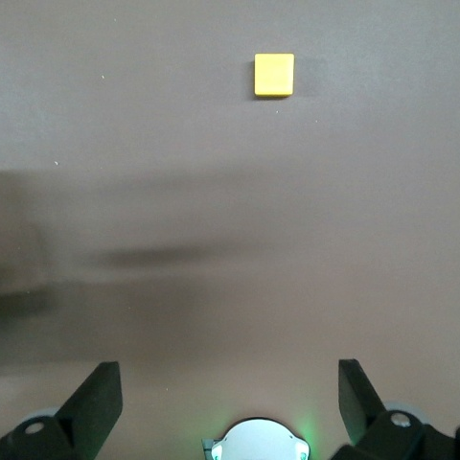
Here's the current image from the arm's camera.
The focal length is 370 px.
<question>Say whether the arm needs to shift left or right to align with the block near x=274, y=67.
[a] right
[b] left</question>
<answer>[a]</answer>
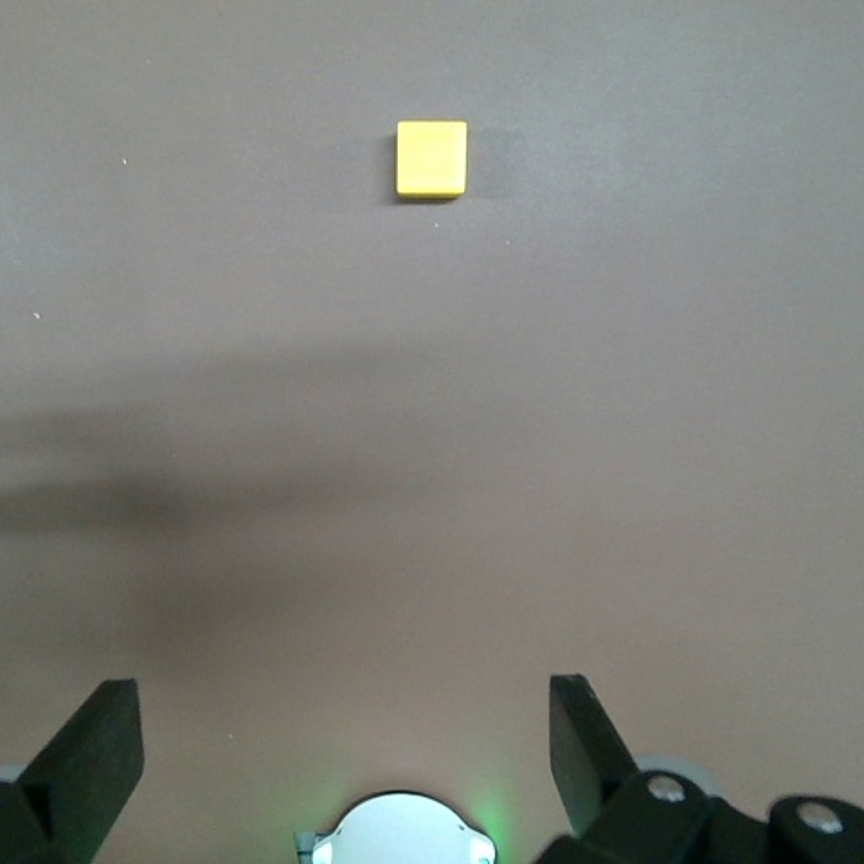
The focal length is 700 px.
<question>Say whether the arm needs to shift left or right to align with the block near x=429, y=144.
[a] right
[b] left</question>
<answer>[a]</answer>
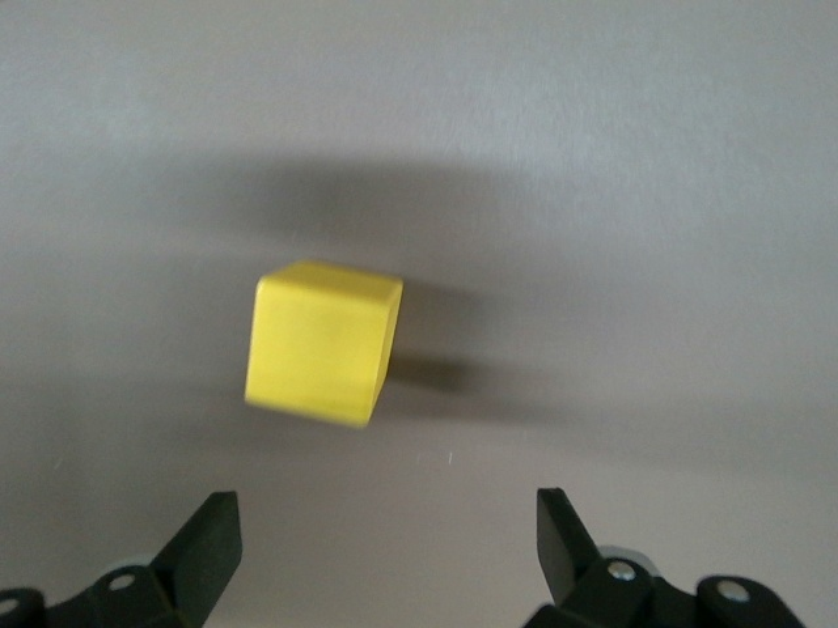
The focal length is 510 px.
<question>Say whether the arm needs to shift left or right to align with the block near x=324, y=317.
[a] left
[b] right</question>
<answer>[a]</answer>
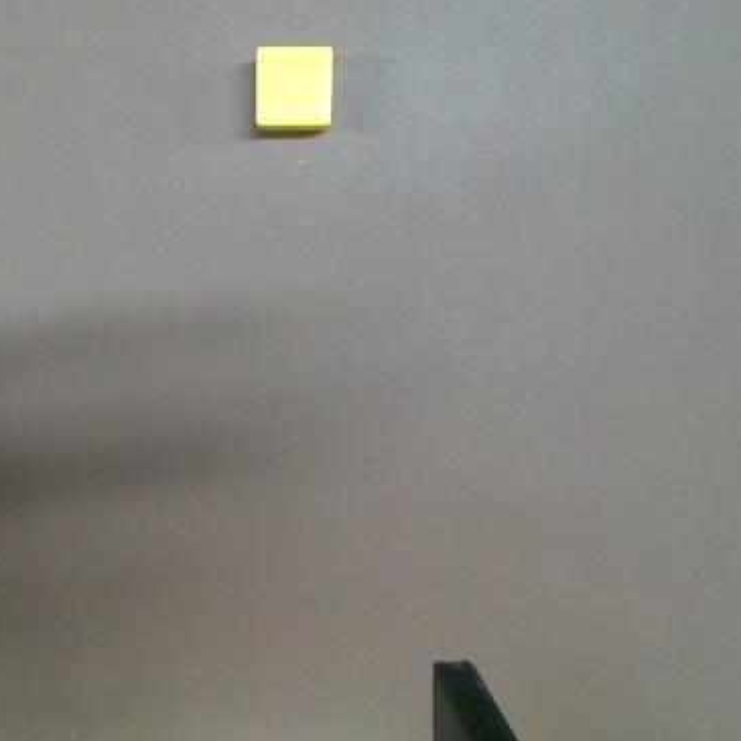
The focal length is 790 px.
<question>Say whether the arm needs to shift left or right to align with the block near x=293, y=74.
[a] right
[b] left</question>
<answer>[a]</answer>
